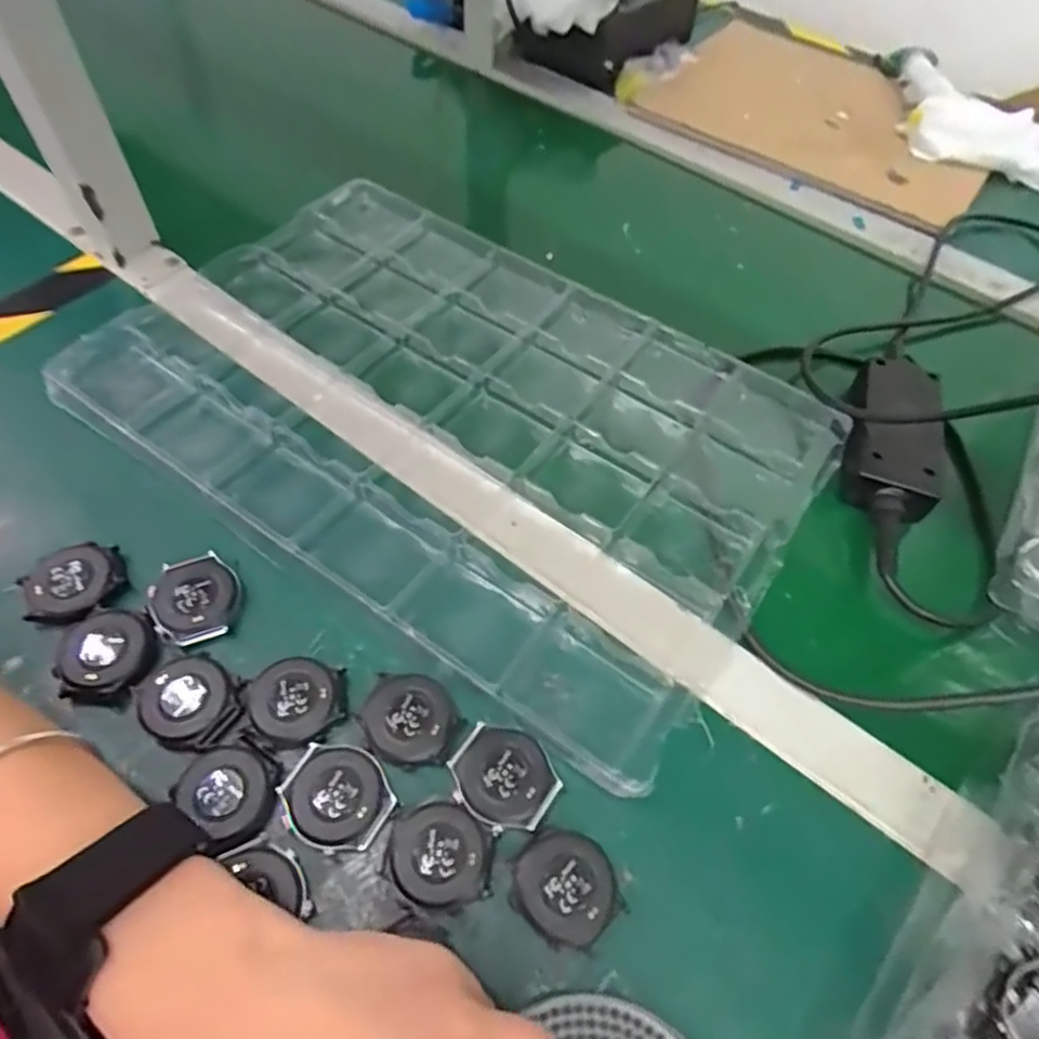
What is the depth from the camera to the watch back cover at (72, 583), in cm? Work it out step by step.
Edge pixels: (22, 596), (126, 571)
Real span across the line of sight ~ 5.9 cm
Apparent span = sqrt((126 - 22)**2 + (596 - 571)**2) = 107 px
Focal length ~ 690 px
Distance = focal length * real span / apparent span = 690 * 5.9 / 107 = 38.0 cm
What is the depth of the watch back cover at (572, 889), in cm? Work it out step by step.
Edge pixels: (565, 829), (565, 946)
Real span across the line of sight ~ 5.3 cm
Apparent span = 946 - 829 = 117 px
Distance = focal length * real span / apparent span = 690 * 5.3 / 117 = 31.3 cm
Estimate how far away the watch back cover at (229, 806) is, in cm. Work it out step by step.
Edge pixels: (192, 820), (271, 762)
Real span across the line of sight ~ 4.5 cm
Apparent span = sqrt((271 - 192)**2 + (820 - 762)**2) = 98 px
Distance = focal length * real span / apparent span = 690 * 4.5 / 98 = 31.7 cm
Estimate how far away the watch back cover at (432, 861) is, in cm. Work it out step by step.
Edge pixels: (438, 801), (438, 909)
Real span across the line of sight ~ 4.9 cm
Apparent span = 909 - 801 = 108 px
Distance = focal length * real span / apparent span = 690 * 4.9 / 108 = 31.3 cm
